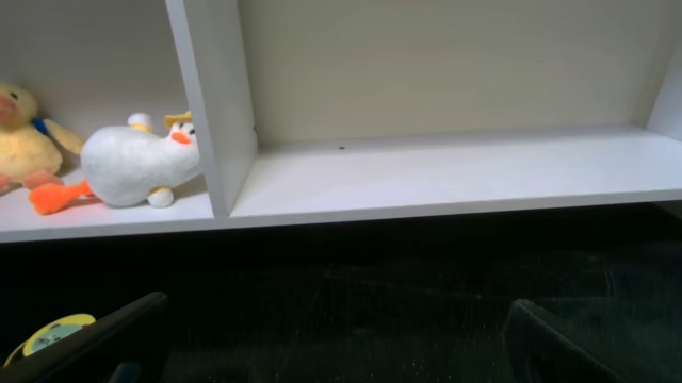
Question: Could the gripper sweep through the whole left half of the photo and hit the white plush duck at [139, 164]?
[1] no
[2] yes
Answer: 2

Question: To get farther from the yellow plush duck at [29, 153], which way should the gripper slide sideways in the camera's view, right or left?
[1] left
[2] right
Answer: 2

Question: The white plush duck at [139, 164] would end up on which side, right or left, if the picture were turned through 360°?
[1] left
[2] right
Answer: 1

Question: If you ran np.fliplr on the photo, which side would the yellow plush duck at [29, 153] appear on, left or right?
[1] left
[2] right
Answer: 2

